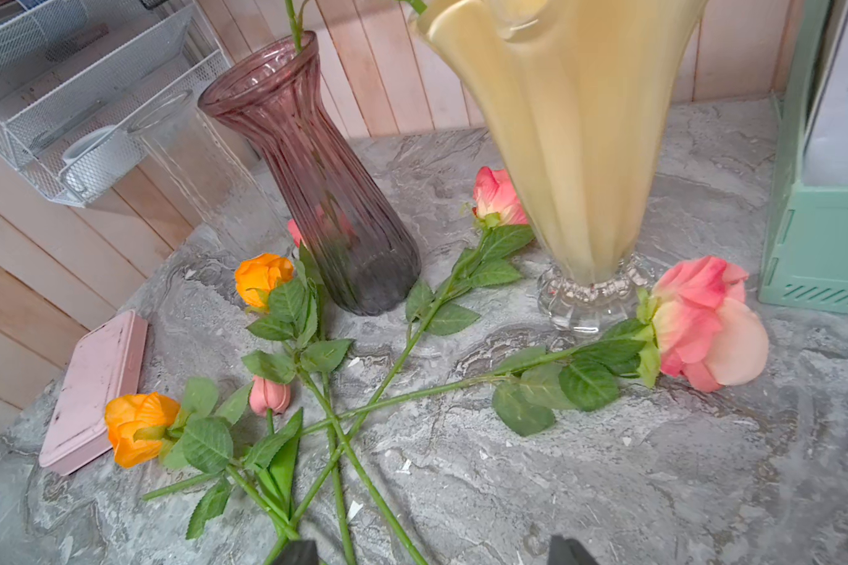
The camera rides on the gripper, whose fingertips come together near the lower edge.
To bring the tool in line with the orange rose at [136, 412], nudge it left.
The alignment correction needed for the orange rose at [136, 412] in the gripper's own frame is 280 millimetres to the left and 153 millimetres down.
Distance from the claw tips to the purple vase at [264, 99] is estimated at 294 millimetres.
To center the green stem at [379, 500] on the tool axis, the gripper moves 42 millimetres to the left and 146 millimetres down.
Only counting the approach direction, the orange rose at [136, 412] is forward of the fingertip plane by 245 millimetres.
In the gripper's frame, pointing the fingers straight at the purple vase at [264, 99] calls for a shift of 119 millimetres to the left and 89 millimetres up.
